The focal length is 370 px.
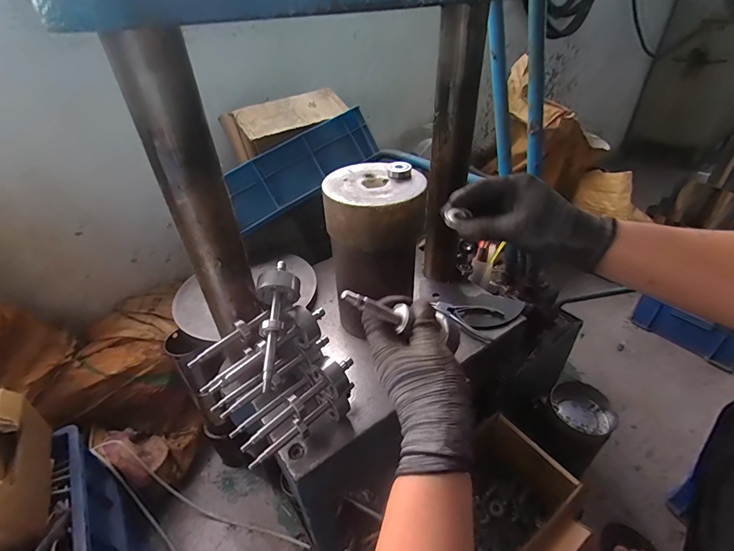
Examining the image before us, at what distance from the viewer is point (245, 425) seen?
48.0 cm

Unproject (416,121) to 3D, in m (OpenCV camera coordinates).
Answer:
(0.155, -0.483, 1.161)

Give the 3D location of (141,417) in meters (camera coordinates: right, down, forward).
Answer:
(-0.536, 0.338, 0.880)

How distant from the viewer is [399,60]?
100.1cm

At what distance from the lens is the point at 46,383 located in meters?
0.814

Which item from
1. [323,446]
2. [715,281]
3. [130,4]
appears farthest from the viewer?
[323,446]

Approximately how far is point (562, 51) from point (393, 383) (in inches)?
81.86

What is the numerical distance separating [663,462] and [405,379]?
3.178ft

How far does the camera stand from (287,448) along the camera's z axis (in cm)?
48.1

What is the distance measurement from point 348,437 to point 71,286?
0.844 metres

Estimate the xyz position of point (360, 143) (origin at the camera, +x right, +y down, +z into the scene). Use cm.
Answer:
(-1.5, -30.0, 84.3)

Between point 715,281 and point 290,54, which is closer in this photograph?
point 715,281

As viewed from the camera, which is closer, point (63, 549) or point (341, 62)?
point (63, 549)

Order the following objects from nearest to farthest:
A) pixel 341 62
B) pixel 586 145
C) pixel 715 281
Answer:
pixel 715 281 < pixel 341 62 < pixel 586 145

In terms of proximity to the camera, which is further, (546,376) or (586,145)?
(586,145)

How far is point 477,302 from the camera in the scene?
69.8cm

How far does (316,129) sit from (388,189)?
0.380 metres

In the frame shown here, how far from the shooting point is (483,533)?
28.70 inches

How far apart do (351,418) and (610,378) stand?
961 mm

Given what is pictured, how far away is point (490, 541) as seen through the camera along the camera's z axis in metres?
0.719

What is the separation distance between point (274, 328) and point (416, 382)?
18.8 cm

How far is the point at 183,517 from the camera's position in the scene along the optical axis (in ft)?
2.704

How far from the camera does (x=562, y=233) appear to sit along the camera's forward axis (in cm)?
37.1
